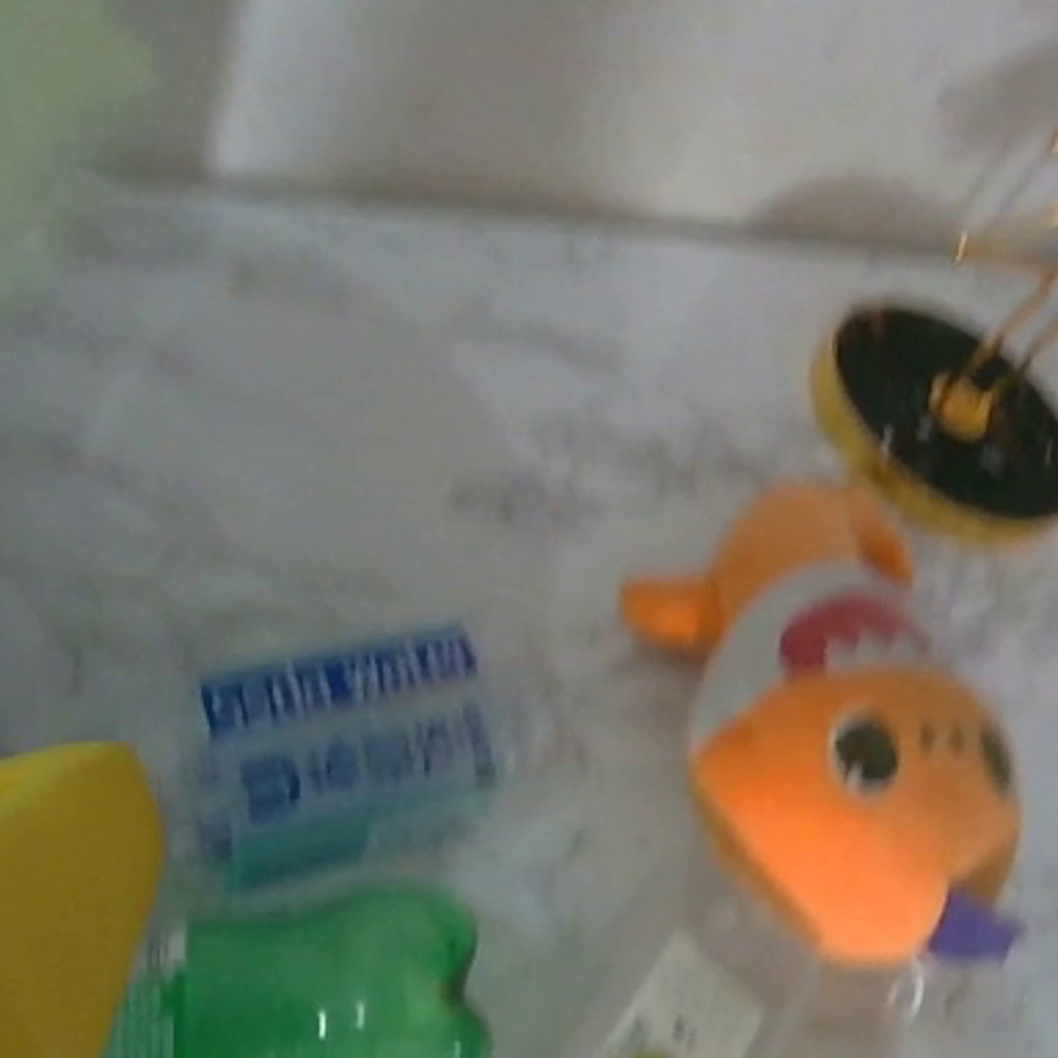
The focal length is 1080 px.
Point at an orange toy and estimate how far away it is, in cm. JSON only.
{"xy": [847, 759], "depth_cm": 31.4}
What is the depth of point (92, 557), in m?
0.349
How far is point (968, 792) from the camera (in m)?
0.323
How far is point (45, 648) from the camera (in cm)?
32.7
